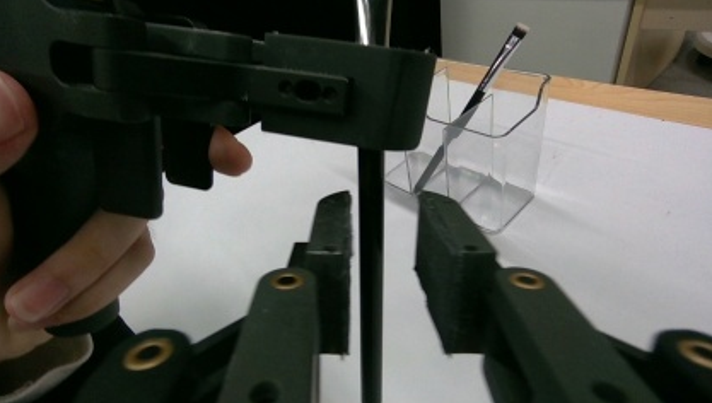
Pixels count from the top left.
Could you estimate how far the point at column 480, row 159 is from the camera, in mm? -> 246
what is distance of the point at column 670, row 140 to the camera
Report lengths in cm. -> 32
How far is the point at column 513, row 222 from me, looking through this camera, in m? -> 0.29
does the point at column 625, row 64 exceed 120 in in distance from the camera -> No.
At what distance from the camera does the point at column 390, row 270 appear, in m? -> 0.28
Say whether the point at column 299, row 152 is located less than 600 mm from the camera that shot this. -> Yes.
